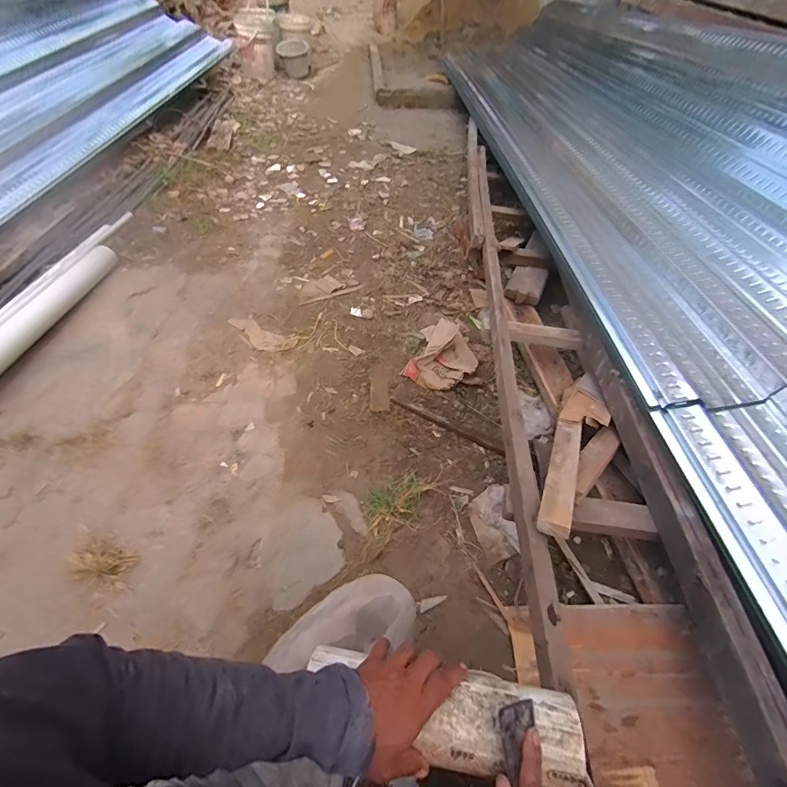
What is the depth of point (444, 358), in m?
1.334
